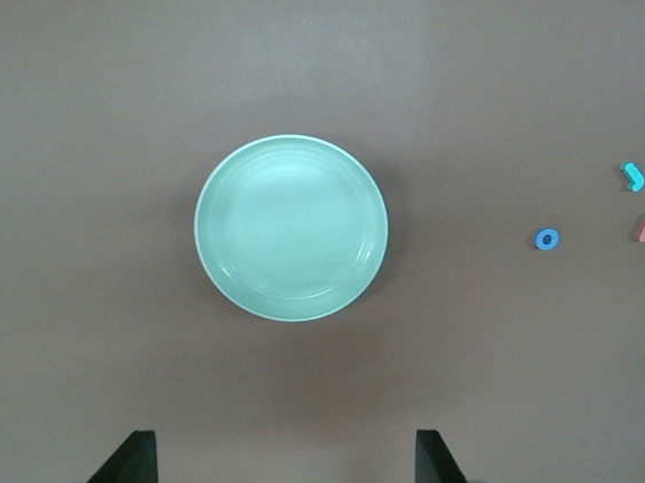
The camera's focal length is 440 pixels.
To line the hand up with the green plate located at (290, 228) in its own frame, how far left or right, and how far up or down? left: 0.7 inches, up: 3.3 inches
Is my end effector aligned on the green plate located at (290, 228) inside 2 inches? no
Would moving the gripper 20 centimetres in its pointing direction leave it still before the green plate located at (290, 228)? yes
